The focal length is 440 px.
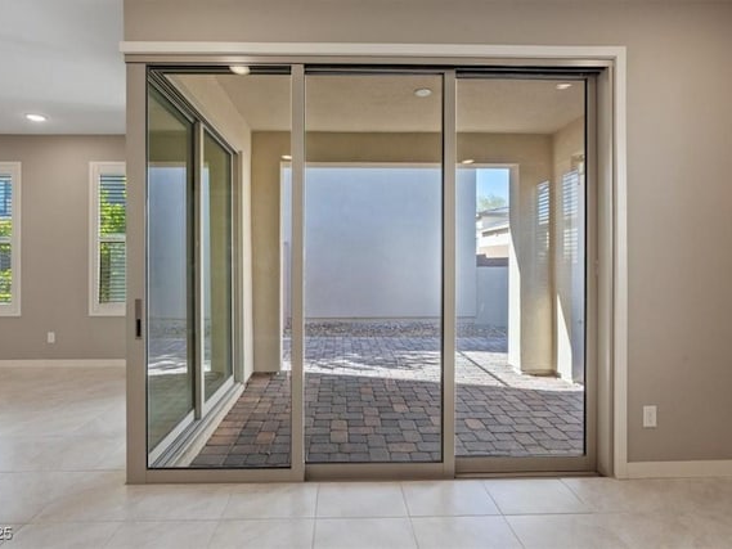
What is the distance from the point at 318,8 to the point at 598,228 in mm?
2164

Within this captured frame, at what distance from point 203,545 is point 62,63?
3.79m

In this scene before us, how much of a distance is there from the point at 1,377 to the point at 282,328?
4.40 metres

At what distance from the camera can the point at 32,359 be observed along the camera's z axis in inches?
217

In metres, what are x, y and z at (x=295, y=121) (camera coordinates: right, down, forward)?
(-0.43, -0.93, 2.67)

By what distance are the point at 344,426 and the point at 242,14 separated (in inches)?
102

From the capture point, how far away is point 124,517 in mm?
2248

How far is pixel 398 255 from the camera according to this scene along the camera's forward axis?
286 centimetres

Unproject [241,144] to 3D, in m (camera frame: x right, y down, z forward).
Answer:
(-0.83, -0.86, 2.93)

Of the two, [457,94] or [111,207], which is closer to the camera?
[457,94]

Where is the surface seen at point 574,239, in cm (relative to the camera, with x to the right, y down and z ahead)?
(135, -23, 293)

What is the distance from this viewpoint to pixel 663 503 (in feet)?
8.11

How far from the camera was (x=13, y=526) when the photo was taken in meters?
2.18

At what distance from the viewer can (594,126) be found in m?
2.87

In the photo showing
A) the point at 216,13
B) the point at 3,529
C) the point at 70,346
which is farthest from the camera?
the point at 70,346

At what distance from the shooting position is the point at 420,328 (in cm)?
286

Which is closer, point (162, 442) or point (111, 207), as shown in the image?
point (162, 442)

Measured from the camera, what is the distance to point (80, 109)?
182 inches

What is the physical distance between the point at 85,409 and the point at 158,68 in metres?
3.09

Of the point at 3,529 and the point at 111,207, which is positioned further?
the point at 111,207

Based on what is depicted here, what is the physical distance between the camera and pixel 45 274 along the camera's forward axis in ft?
18.0

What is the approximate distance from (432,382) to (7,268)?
5.71 m

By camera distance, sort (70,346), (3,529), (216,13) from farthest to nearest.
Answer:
(70,346) → (216,13) → (3,529)
